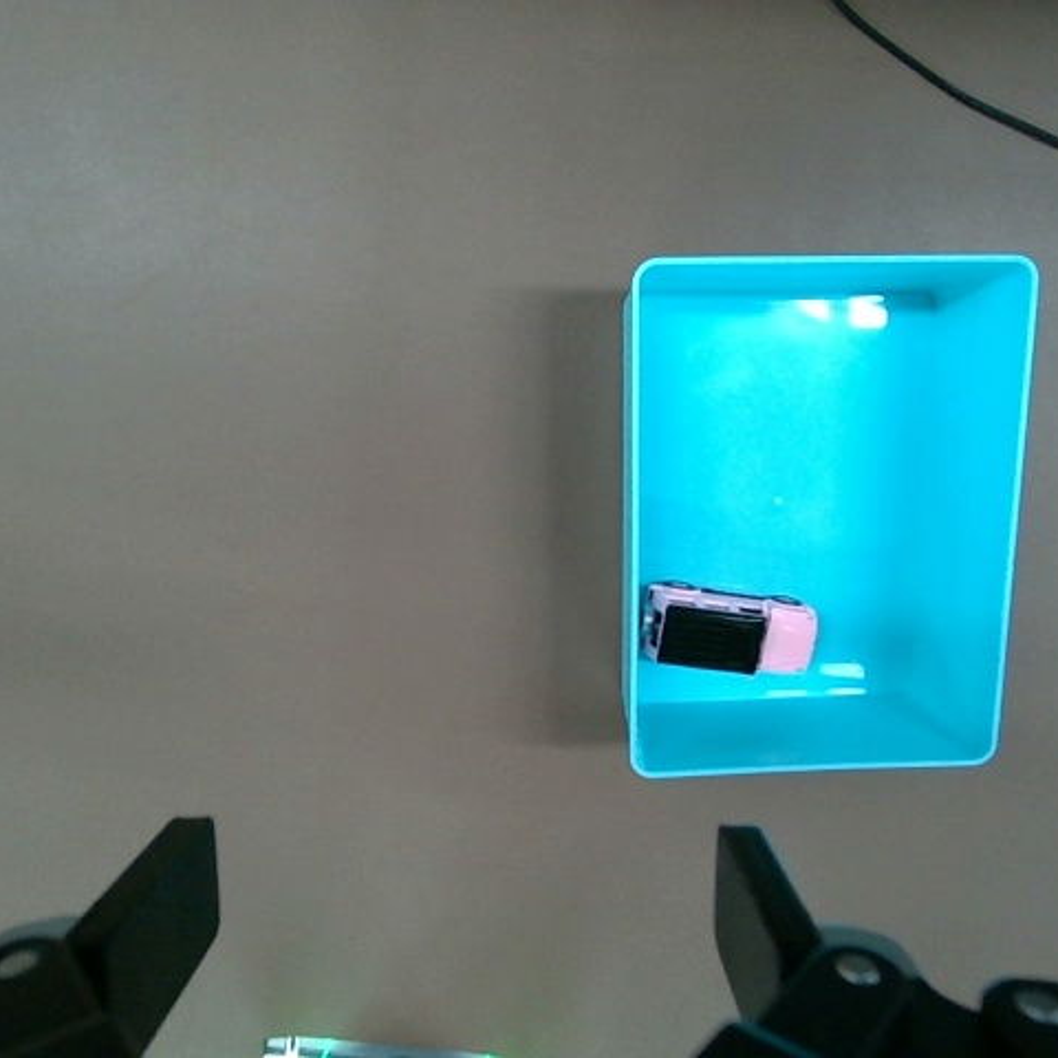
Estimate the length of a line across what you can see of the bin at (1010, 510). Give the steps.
Real span ~ 31.6 cm
Edge pixels: (829, 258), (829, 770)
Apparent span = 770 - 258 = 512 px
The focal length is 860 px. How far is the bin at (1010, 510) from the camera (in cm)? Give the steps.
Depth = focal length * real span / apparent span = 860 * 31.6 / 512 = 53.1 cm
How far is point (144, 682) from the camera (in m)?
0.621
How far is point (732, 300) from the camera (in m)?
0.584
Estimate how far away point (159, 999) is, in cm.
12.6
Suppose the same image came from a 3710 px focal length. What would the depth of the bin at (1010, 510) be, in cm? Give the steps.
Depth = focal length * real span / apparent span = 3710 * 31.6 / 512 = 229.0 cm
